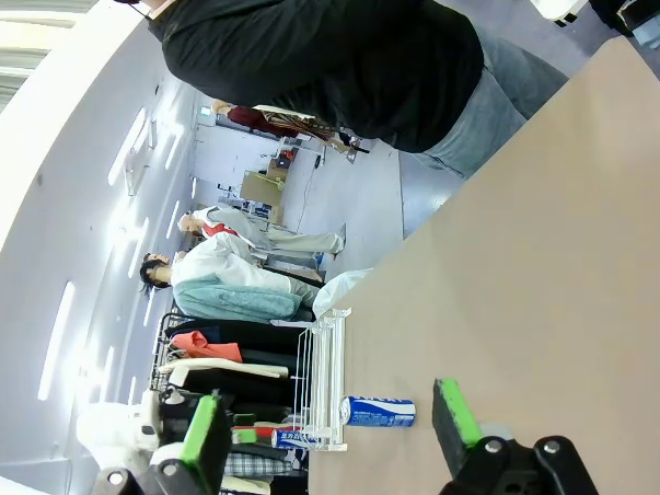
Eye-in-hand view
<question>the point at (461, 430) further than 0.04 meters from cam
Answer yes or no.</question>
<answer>Yes.</answer>
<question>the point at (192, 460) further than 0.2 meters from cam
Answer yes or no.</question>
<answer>No.</answer>
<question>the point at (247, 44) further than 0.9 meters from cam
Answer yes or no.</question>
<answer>No.</answer>
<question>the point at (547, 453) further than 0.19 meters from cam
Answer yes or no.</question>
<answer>No.</answer>
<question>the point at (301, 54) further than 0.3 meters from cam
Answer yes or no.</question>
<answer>Yes.</answer>
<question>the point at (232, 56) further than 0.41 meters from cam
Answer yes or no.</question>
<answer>Yes.</answer>
